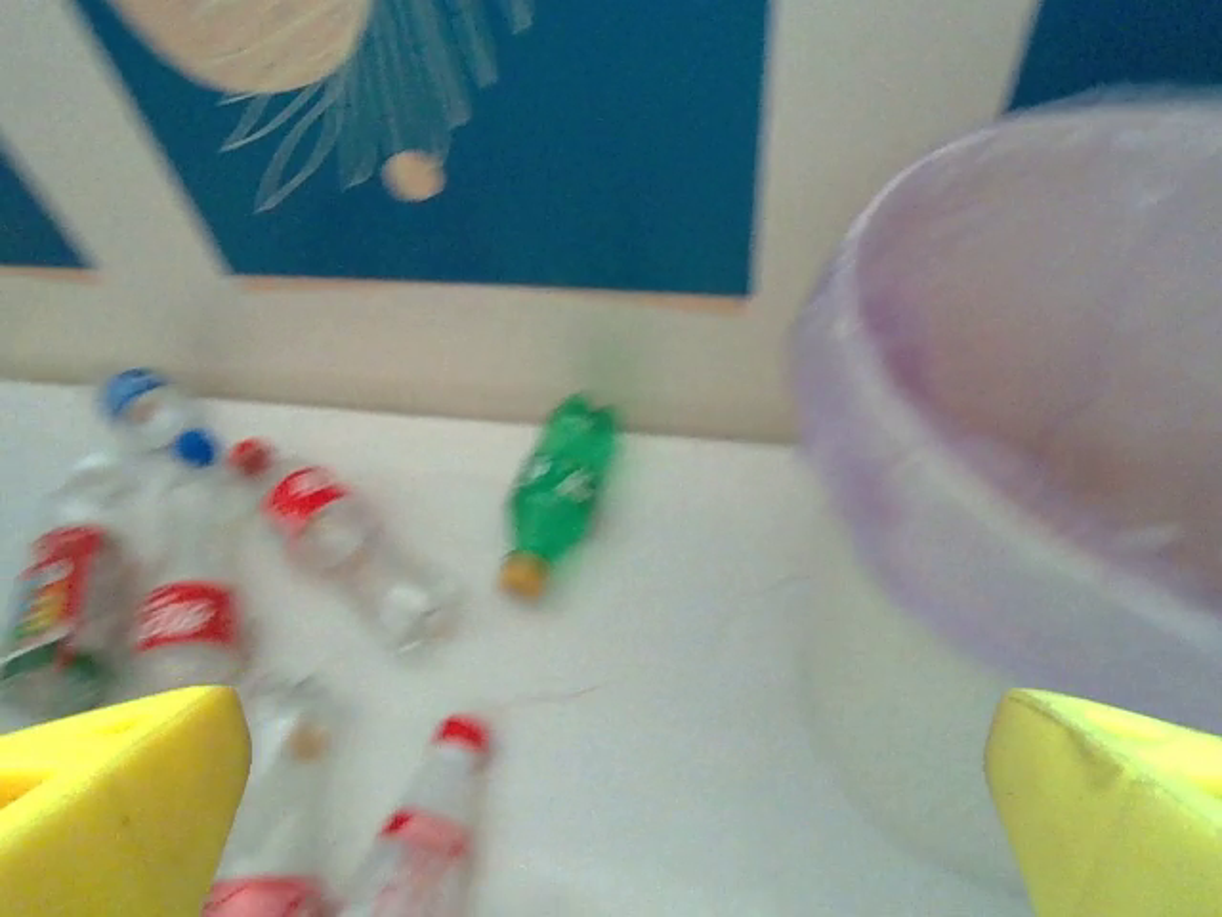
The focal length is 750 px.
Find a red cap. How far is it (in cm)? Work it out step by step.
Position in the image: (468, 730)
Opposite edges: (441, 725), (489, 739)
Span in the image = √((489 - 441)² + (739 - 725)²) = 50 px
Real span ≈ 3.0 cm
Depth = focal length × real span / span in the image = 750 × 3.0 / 50 = 45.0 cm
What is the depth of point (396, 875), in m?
0.376
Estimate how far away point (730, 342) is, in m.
0.549
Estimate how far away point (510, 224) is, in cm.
50.8
